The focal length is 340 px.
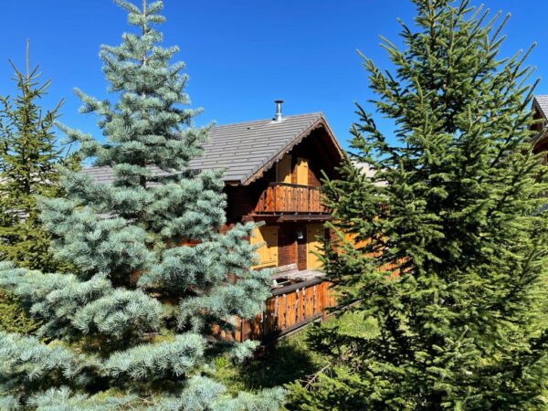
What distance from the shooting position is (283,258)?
14.9 m

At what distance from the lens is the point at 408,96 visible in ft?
14.0

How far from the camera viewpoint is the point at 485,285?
136 inches

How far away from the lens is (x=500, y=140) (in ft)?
12.5

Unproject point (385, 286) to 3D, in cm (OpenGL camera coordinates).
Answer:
(124, -89, -378)

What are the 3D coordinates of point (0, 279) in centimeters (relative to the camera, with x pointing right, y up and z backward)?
(-285, -77, -355)

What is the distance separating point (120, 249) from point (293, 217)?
935 centimetres

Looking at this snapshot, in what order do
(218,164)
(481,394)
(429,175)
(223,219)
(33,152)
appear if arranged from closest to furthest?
(481,394) → (429,175) → (223,219) → (33,152) → (218,164)

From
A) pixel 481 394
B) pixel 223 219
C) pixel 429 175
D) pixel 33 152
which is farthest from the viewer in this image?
pixel 33 152

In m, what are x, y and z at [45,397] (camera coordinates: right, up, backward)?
(-2.19, -1.84, -3.27)

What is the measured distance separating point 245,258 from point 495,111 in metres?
3.30

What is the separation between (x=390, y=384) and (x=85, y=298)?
3.28 m

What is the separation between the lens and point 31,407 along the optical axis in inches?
142

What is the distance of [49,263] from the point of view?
5.33 metres

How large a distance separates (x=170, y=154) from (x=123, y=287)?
1739 millimetres

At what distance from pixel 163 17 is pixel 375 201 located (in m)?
3.75

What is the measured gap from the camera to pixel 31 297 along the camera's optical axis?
3580 mm

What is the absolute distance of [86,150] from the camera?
439cm

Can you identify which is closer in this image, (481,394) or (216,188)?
(481,394)

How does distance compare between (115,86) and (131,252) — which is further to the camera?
(115,86)

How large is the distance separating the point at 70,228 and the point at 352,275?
319cm

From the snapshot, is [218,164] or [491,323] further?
[218,164]

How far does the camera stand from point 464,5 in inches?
163
